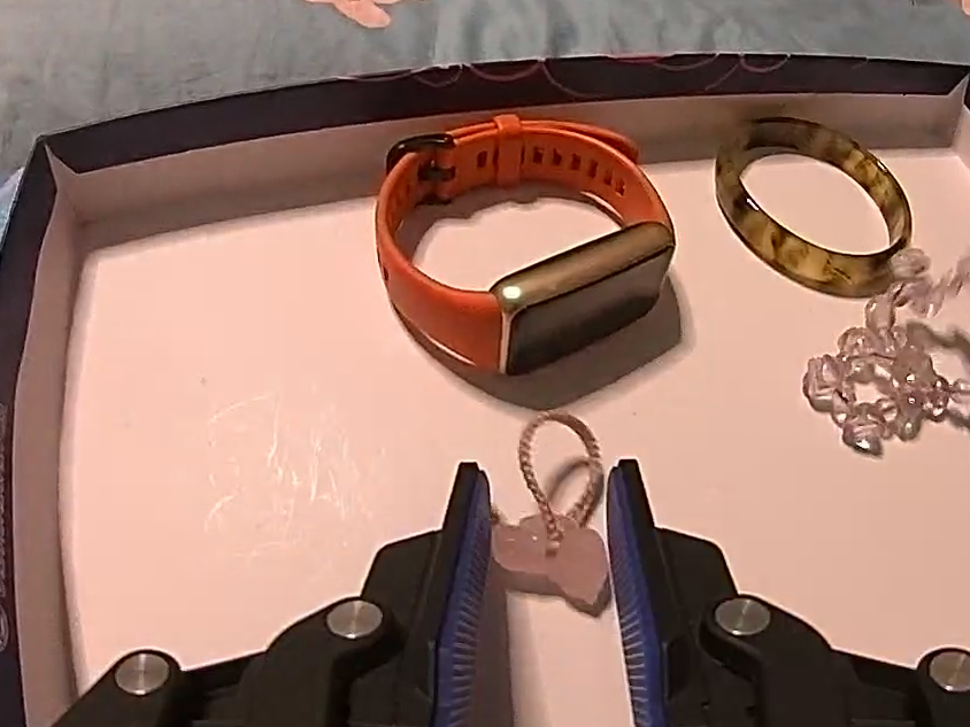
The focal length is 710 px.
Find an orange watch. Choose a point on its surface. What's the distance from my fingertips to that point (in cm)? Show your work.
Where the fingertips would meet: pixel (543, 489), depth ≈ 13.1 cm
Orange watch: pixel (585, 293), depth ≈ 13.9 cm
Forward = object depth - fingertip depth = 13.9 - 13.1 = 0.8 cm
Right of the fingertips ≈ 0.8 cm
Down from the fingertips ≈ -3.7 cm
Distance = √(forward² + right² + down²) = √(0.8² + 0.8² + (-3.7)²) = 3.9 cm
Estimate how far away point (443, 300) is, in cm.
13.6
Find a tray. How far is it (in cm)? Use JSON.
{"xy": [208, 417], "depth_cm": 13.3}
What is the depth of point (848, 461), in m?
0.147
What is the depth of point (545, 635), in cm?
11.8
